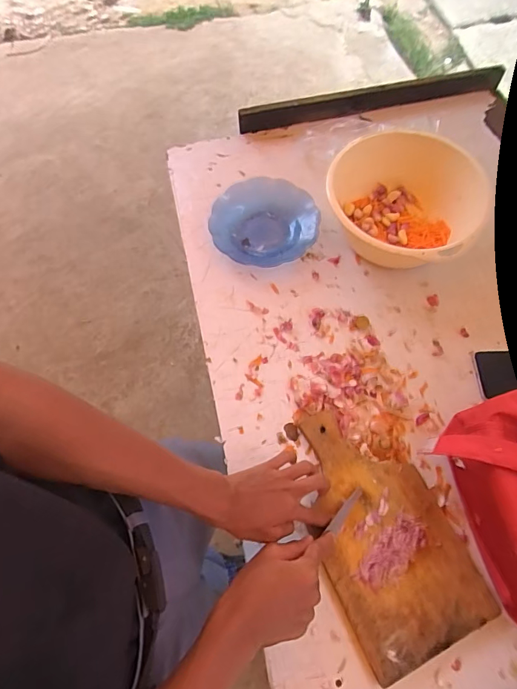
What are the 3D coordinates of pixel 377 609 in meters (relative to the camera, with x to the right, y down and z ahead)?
(0.137, 0.306, 0.483)

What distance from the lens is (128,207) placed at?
1.788 m

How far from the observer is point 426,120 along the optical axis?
31.67 inches

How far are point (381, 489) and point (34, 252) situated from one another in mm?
1683

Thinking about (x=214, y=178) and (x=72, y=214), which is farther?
(x=72, y=214)

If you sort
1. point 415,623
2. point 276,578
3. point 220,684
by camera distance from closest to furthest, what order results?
point 220,684 < point 276,578 < point 415,623

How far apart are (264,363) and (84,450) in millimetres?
339

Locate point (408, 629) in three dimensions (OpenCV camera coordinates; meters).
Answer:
(0.170, 0.324, 0.475)

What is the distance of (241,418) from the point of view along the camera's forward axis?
594 millimetres

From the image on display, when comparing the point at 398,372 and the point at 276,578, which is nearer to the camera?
the point at 276,578

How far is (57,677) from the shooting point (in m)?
0.244

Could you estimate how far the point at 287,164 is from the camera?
79.8cm

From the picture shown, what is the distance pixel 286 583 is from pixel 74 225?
67.45 inches

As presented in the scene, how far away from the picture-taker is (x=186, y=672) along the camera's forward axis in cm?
33.3

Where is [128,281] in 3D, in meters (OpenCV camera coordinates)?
(-0.505, -0.245, 1.616)

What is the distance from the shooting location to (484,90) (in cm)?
87.9

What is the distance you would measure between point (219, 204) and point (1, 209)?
1.526 meters

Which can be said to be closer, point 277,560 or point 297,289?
point 277,560

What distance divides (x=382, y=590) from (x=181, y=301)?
1248 mm

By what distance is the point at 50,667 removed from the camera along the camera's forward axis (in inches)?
9.55

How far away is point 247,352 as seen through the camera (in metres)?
0.634

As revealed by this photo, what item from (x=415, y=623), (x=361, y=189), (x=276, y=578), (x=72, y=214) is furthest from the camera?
(x=72, y=214)

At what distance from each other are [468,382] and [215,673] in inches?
19.43
